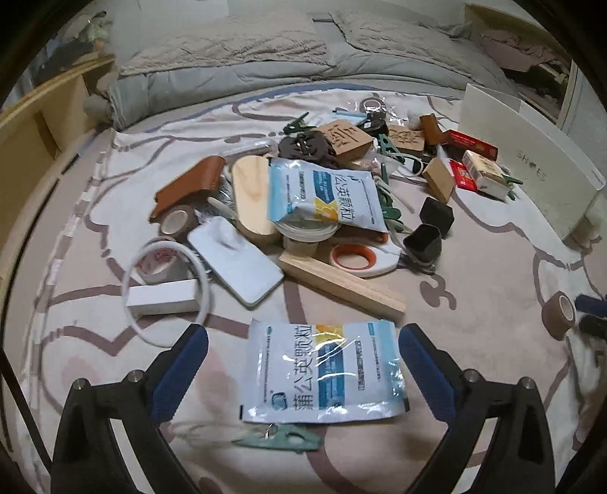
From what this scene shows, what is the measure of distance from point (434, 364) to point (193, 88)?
29.42 inches

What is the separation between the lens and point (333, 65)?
1.778 ft

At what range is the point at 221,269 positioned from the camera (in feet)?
0.546

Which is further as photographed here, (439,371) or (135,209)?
(135,209)

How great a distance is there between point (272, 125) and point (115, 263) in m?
0.301

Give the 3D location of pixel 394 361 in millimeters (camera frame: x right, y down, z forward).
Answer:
(59, 63, 128)

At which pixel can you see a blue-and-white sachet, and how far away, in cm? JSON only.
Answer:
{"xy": [323, 374], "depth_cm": 12.7}

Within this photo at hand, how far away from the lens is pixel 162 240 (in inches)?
6.87

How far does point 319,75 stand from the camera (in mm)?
560

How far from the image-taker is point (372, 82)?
561 millimetres

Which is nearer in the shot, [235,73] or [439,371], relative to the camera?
[439,371]

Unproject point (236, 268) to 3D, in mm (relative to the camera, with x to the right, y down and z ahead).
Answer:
(-48, 6, 170)

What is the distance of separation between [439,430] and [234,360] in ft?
0.479

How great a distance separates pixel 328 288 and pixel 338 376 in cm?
6.2

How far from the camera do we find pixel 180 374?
77 mm

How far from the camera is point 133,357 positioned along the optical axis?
0.136 metres

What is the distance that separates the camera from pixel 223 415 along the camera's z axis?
119mm

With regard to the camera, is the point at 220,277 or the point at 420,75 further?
the point at 420,75
